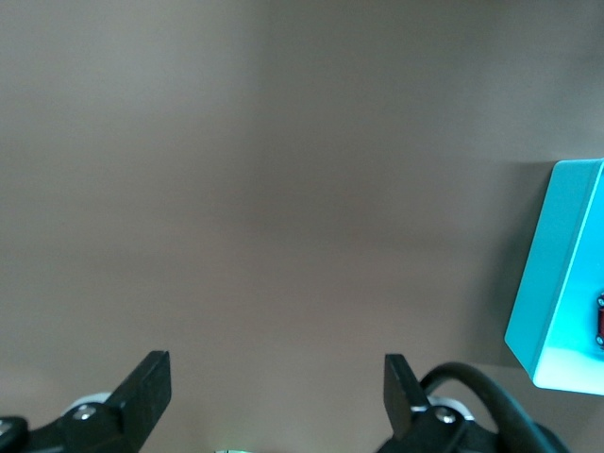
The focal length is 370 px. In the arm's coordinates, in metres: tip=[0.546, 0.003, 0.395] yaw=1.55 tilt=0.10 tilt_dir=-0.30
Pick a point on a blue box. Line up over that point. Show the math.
Blue box: pixel (544, 340)
Where the gripper would land: (301, 211)
Offset right in the picture: about 0.312 m
Offset up in the picture: about -0.150 m
Picture right, in the arm's axes = (cos(yaw), sin(yaw)) = (cos(1.55), sin(1.55)) = (0.021, 1.000)
Picture up, in the arm's axes = (-sin(yaw), cos(yaw)) = (-1.000, 0.021)
Move = offset right * picture right + offset up * picture up = 0.312 * (0.021, 1.000) + (-0.150) * (-1.000, 0.021) = (0.157, 0.309) m
New position = tip + move = (0.546, 0.003) + (0.157, 0.309) = (0.703, 0.312) m
Distance to move = sqrt(0.157^2 + 0.309^2) = 0.347 m
Lined up before moving (within 0.02 m)? 0.347 >= 0.02, so no
